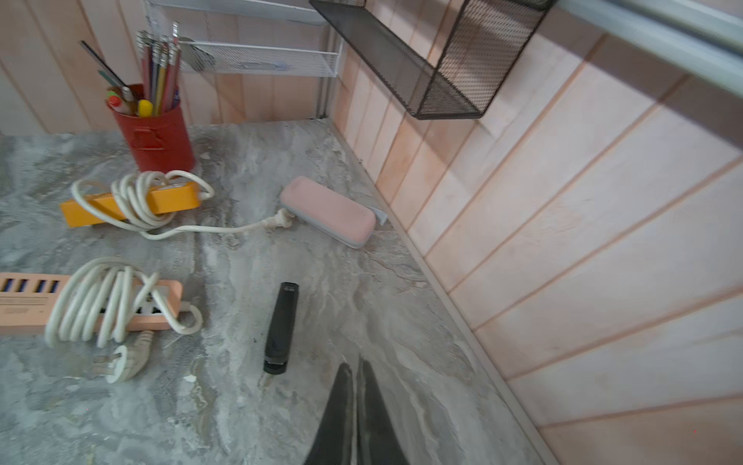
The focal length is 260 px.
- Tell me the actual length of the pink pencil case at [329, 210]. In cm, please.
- 17.0 centimeters
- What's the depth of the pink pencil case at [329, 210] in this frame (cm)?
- 45.8 centimeters
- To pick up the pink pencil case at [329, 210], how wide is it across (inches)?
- 2.8 inches
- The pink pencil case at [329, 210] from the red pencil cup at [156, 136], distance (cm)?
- 28.5 centimeters
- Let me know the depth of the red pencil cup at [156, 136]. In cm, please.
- 40.0 centimeters
